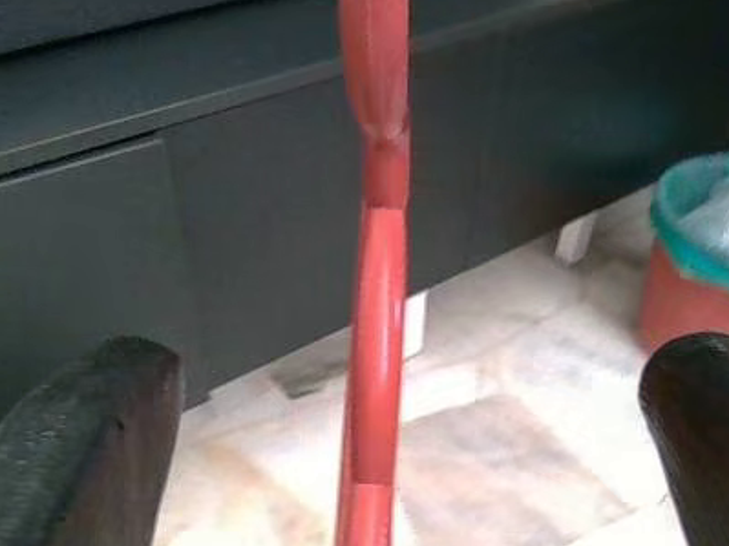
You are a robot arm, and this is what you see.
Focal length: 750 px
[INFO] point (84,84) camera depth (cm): 62.8
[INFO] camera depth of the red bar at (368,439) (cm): 12.4
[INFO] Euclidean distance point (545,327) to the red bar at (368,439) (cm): 112.7
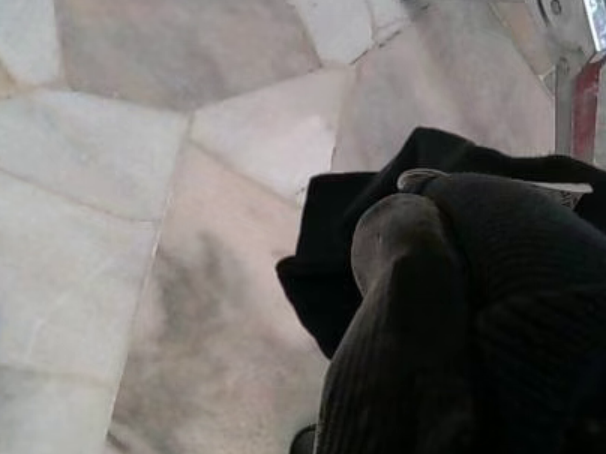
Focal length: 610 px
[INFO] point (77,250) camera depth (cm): 70.3
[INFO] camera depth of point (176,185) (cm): 70.3
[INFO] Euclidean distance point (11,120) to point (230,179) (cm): 26.4
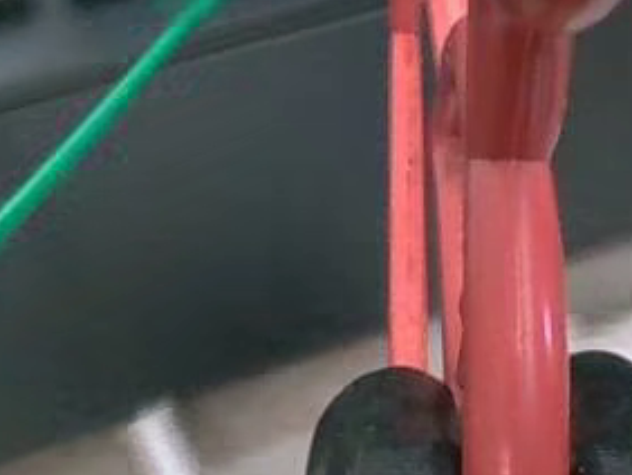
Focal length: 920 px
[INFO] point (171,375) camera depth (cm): 83.3
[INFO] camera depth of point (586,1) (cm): 6.2
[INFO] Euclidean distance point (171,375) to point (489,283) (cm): 78.6
